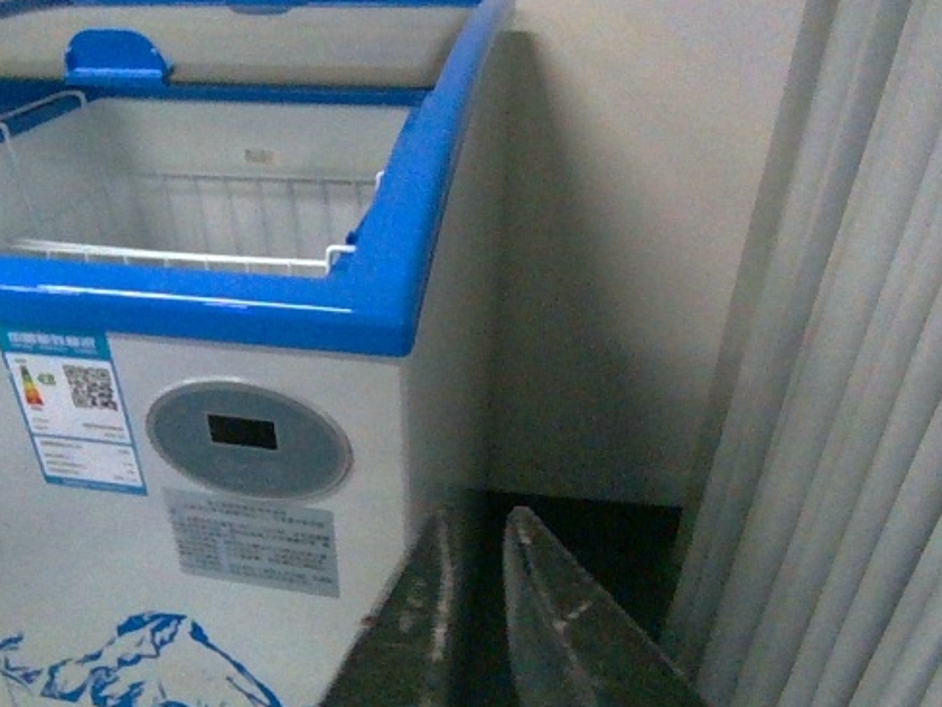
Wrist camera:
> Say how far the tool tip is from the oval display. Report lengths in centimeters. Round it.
32 centimetres, roughly.
